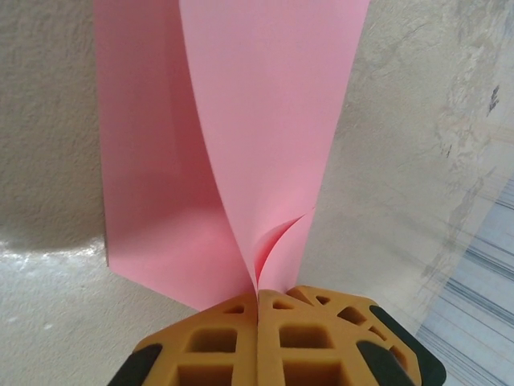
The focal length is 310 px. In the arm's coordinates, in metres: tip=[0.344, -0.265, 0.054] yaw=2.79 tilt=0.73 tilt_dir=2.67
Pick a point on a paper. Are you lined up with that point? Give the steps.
Paper: at (195, 233)
Where the gripper would land if it went straight down: (204, 257)
Offset right in the picture ~ -0.002 m
Offset up in the picture ~ 0.012 m
Picture right, in the arm's axes = (cos(yaw), sin(yaw)) = (cos(2.79), sin(2.79)) = (-0.939, 0.344)
Picture up, in the arm's axes = (-sin(yaw), cos(yaw)) = (-0.344, -0.939)
Move = offset right * picture right + offset up * picture up = -0.002 * (-0.939, 0.344) + 0.012 * (-0.344, -0.939) = (-0.002, -0.012) m
Target = tip + move = (0.344, -0.265) + (-0.002, -0.012) = (0.342, -0.277) m
Distance to move = sqrt((-0.002)**2 + (-0.012)**2) = 0.012 m
Lined up (within 0.02 m)? 0.012 < 0.02, so yes
